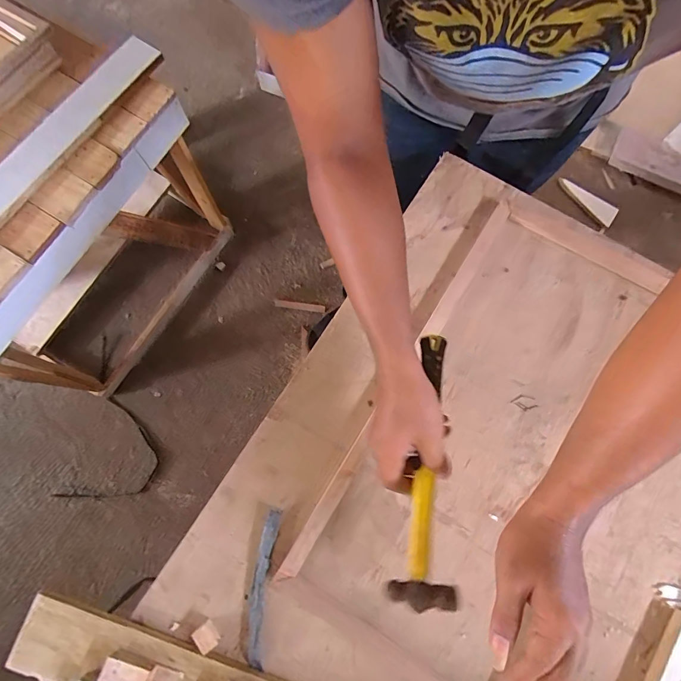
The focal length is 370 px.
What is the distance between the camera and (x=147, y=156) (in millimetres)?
834

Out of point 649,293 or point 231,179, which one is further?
point 231,179

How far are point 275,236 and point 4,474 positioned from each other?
3.842 feet

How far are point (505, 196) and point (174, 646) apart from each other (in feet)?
2.518

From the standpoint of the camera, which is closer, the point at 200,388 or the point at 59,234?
the point at 59,234

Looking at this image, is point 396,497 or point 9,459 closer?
point 396,497

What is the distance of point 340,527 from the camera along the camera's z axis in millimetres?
487

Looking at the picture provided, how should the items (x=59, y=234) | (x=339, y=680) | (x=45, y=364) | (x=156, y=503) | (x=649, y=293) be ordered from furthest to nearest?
(x=156, y=503)
(x=45, y=364)
(x=59, y=234)
(x=649, y=293)
(x=339, y=680)

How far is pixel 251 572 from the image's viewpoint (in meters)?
0.467

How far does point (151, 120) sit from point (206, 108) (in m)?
0.798

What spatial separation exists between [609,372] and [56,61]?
3.724ft

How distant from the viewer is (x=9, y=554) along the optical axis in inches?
45.43

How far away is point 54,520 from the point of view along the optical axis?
117.4 centimetres

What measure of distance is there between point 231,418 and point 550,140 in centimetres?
116.4

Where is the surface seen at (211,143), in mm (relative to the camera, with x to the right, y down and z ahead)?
(-495, -755, 1420)

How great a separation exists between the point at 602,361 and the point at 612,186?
128.9 cm

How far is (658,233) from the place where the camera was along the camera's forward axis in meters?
1.374

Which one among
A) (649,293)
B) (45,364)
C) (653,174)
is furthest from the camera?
(653,174)

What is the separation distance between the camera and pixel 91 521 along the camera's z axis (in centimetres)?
118.3

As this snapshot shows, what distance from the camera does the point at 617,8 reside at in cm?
22.4

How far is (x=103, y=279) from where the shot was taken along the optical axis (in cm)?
129.8

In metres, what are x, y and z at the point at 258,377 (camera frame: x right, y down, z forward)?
(-0.294, 0.132, 1.329)

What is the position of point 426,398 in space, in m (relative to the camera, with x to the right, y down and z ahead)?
(0.087, 0.059, 0.375)
